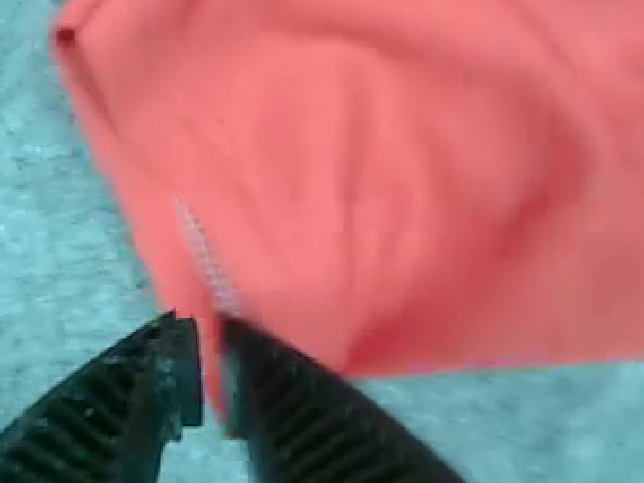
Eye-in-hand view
Straight-line distance, the spot at (47, 257) to the rumpled red shirt at (476, 106), in inches?
=> Best guess: 3.7 inches.
Can you tell how far the spot at (47, 112) is from the camera, in inches?
=> It's roughly 6.2 inches from the lens.
Between the spot at (617, 419) and the rumpled red shirt at (476, 106), which is nearer the lens?
=> The closer one is the rumpled red shirt at (476, 106).
Is the spot at (517, 221) less than 3 inches out from the lens?
=> No.
So how far away from us is the spot at (479, 149) in this picture, in inches?
=> About 6.5 inches from the camera.
Please estimate how far the spot at (617, 419) lies from the spot at (517, 221). [inches]
=> Straight line: 3.0 inches.
distance from camera to the spot at (47, 257), in inches?
=> The spot at (47, 257) sits about 6.7 inches away.
